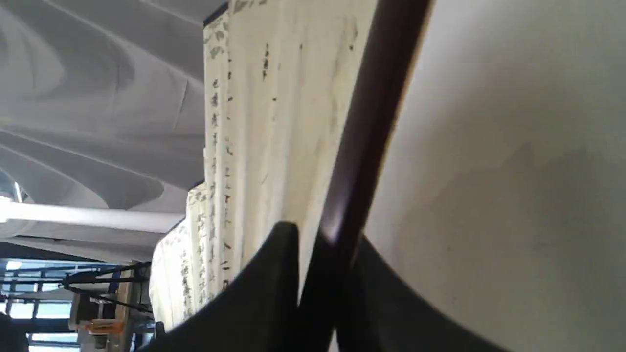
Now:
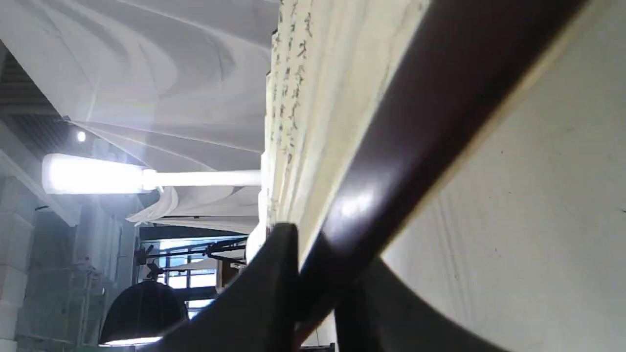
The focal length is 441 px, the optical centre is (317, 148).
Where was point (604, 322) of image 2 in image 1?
out of view
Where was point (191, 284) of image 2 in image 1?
[39, 315]
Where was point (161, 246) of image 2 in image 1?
[8, 266]
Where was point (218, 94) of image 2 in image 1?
[110, 107]
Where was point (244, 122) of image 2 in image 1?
[134, 142]
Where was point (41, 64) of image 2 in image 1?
out of view
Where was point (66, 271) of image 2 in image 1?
out of view
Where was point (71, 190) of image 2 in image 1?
out of view
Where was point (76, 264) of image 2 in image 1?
out of view
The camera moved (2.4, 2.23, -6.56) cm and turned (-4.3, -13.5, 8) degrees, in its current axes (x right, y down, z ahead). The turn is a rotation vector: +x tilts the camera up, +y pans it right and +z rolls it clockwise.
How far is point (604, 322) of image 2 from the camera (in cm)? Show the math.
Match in image 1: out of view, so can't triangulate
Estimated depth ≈ 22.9 cm
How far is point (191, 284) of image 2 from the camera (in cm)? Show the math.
Match in image 1: (39, 315)
Lens distortion: small
With the camera's turn undone = (39, 315) rotated by (4.3, 13.5, -8) degrees = (192, 289)
Shift in y = 289 - 284 = 5 px, too small to triangulate
Estimated depth ≈ 433.9 cm
